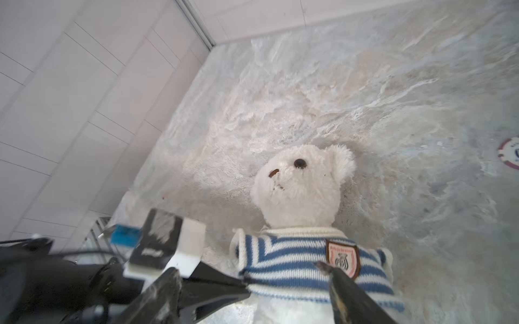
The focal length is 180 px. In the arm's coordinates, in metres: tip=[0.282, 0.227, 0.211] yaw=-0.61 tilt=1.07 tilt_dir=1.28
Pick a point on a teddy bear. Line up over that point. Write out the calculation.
Teddy bear: pixel (296, 188)
Where the gripper would land: (304, 282)
Offset right in the picture ≈ 0.006 m (measured in the arm's xy plane; from this camera angle, the point appears left of the landing spot)
Offset up in the picture ≈ 0.091 m
Picture right, in the arm's axes = (cos(yaw), sin(yaw)) = (cos(-0.61), sin(-0.61)) = (0.820, -0.573)
Picture up, in the arm's axes = (-sin(yaw), cos(yaw)) = (0.573, 0.820)
Move = offset right × picture right + offset up × picture up = 0.006 × (0.820, -0.573) + 0.091 × (0.573, 0.820) = (0.057, 0.071) m
New position = tip + move = (0.282, 0.227) + (0.057, 0.071) = (0.339, 0.298) m
Distance to move = √(0.057² + 0.071²) = 0.091 m
Lined up before the move (within 0.02 m)? 0.091 ≥ 0.02, so no
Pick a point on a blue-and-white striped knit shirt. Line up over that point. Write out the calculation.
Blue-and-white striped knit shirt: pixel (276, 257)
Where the gripper would land: (304, 282)
Offset right in the picture ≈ -0.027 m
Offset up in the picture ≈ 0.024 m
Picture right, in the arm's axes = (cos(yaw), sin(yaw)) = (cos(-0.61), sin(-0.61)) = (0.820, -0.573)
Picture up, in the arm's axes = (-sin(yaw), cos(yaw)) = (0.573, 0.820)
Move = offset right × picture right + offset up × picture up = -0.027 × (0.820, -0.573) + 0.024 × (0.573, 0.820) = (-0.008, 0.035) m
New position = tip + move = (0.282, 0.227) + (-0.008, 0.035) = (0.274, 0.262) m
Distance to move = √((-0.008)² + 0.035²) = 0.036 m
Lined up before the move (within 0.02 m)? 0.036 ≥ 0.02, so no
